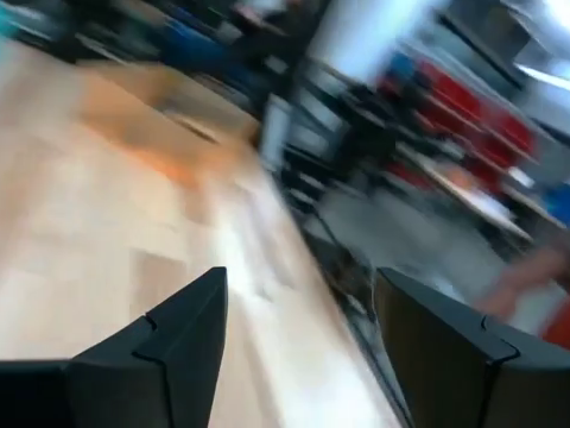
Checking: how far is the surface at (306, 291) from my camera right now? 0.431 m.
What distance separates the surface at (556, 27) from the camera? 4.160 m.
Estimate how far from the lens the surface at (285, 149) is. 0.839 m.
Estimate how far from the lens the surface at (115, 29) is. 0.673 m.
How far does the camera sit from the surface at (442, 367)? 0.073 m.
Depth-wise, which is further back, the surface at (266, 132) or the surface at (168, 163)? The surface at (266, 132).
